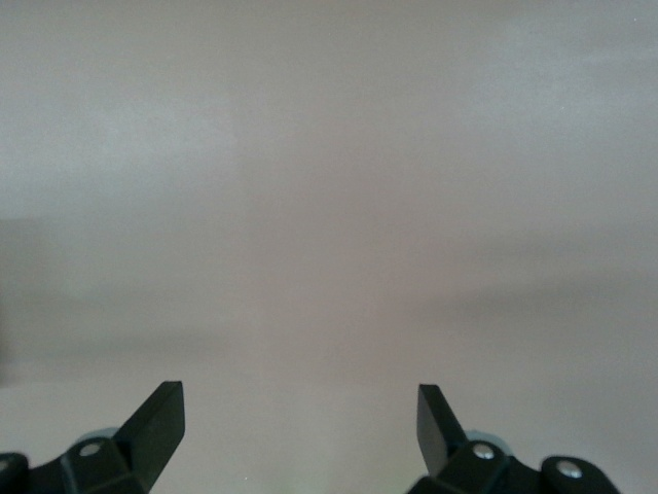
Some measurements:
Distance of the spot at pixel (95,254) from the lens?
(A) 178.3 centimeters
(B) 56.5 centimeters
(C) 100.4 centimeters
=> B
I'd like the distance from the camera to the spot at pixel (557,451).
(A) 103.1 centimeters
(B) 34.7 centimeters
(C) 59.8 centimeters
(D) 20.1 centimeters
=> C
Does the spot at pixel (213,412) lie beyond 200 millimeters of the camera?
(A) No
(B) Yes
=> B
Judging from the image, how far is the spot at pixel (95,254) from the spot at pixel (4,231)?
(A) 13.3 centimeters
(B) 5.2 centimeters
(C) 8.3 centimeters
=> A
